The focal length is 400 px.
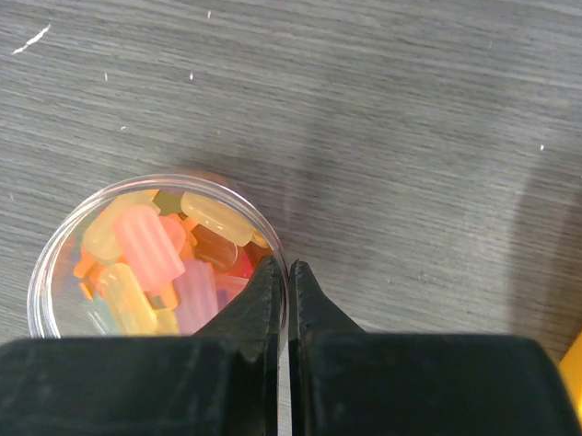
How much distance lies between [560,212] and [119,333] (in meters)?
0.18

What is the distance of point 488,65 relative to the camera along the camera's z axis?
158 mm

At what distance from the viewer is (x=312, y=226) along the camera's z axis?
183 mm

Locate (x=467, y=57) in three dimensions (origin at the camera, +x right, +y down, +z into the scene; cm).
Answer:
(7.1, -6.4, 15.8)

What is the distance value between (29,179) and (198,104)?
10.2 cm

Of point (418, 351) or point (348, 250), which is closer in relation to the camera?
point (418, 351)

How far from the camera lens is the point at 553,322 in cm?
17.1

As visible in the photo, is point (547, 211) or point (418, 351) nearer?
point (418, 351)

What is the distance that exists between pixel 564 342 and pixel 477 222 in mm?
67

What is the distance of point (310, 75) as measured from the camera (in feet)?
0.56

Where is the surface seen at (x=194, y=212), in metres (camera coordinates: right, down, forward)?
(-0.033, -0.002, 0.138)

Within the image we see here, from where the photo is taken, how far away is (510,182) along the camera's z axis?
0.538 feet

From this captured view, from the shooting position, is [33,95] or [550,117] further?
[33,95]

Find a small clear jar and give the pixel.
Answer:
[153, 258]

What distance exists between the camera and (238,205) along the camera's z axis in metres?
0.14

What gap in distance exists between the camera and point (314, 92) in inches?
6.77

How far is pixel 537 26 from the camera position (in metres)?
0.15

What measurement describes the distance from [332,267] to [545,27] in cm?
12.9
